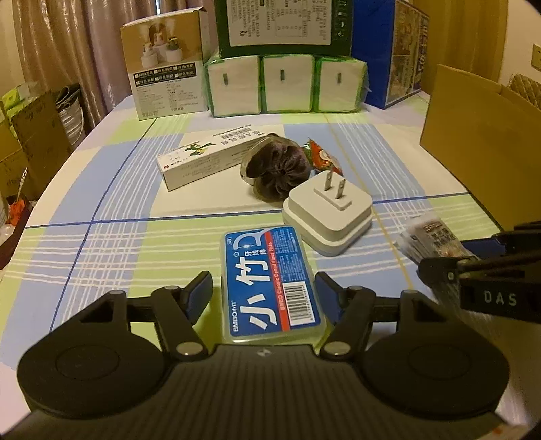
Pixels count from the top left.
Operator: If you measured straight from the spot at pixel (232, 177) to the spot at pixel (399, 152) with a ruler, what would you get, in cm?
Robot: Around 23 cm
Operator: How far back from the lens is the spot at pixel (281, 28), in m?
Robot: Around 0.29 m
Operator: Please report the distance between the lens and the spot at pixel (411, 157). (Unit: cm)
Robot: Around 29 cm
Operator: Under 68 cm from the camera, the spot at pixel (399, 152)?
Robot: Yes
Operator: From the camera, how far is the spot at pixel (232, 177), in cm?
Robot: Around 27 cm
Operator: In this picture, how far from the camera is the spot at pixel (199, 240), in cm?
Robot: Around 21 cm
